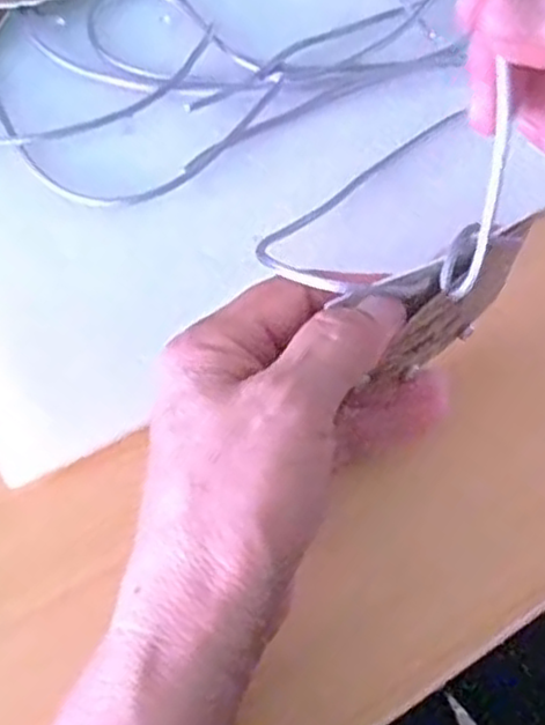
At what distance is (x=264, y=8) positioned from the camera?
1.323ft

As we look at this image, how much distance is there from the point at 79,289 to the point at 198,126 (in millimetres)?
99

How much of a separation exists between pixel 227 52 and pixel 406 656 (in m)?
0.276

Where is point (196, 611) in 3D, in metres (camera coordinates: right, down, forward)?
(-0.019, 0.062, 0.203)

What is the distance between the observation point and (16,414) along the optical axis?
0.288 metres

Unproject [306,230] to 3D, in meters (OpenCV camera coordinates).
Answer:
(0.014, -0.054, 0.335)

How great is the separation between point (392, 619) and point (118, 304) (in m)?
0.154

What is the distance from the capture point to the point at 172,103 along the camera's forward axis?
37.0cm

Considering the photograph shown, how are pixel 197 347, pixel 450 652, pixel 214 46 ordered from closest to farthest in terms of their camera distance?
pixel 197 347 → pixel 450 652 → pixel 214 46

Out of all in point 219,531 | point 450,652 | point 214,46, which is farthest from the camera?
point 214,46

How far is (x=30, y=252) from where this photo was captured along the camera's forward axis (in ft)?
1.063

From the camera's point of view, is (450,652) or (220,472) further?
(450,652)

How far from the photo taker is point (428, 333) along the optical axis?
0.931 ft

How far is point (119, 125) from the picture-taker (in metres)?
0.364

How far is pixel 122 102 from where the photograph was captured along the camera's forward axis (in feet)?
1.214

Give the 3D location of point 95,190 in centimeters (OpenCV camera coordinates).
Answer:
(-7.4, -7.2, 34.4)

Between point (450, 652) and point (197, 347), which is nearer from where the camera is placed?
point (197, 347)

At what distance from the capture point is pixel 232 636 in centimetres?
20.4

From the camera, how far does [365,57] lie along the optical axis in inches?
15.01

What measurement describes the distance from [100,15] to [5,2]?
0.043m

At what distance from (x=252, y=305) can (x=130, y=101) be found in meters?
0.169

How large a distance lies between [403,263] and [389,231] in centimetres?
1.4

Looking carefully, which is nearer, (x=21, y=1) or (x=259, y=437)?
(x=259, y=437)
